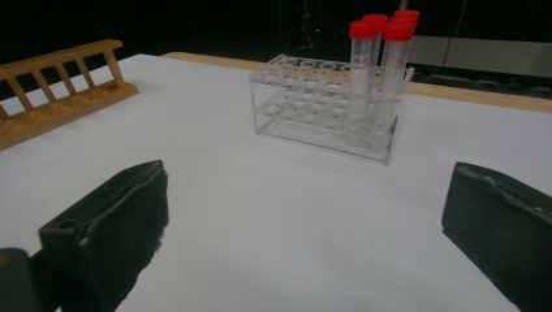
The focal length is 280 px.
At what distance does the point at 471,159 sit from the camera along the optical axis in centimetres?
27.8

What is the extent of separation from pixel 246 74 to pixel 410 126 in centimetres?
30.1

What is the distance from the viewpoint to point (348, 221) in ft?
0.742

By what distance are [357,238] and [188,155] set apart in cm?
20.0

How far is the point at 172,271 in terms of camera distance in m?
0.201

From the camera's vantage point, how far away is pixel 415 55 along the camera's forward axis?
1.579 metres

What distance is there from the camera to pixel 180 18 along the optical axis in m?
1.535

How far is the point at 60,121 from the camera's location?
15.49 inches

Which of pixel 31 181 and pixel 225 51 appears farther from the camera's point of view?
pixel 225 51

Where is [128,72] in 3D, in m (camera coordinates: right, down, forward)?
(-0.300, -0.170, 0.574)

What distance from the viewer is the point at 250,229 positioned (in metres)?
0.226

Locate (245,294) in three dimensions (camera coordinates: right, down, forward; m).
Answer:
(-0.020, 0.091, 0.183)

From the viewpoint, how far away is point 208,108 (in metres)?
0.412

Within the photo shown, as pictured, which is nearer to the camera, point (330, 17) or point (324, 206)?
point (324, 206)

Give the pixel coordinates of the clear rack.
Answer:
[313,103]

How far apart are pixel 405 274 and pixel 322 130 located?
0.612ft

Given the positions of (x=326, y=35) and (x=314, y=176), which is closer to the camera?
(x=314, y=176)

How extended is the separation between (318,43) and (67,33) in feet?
4.934
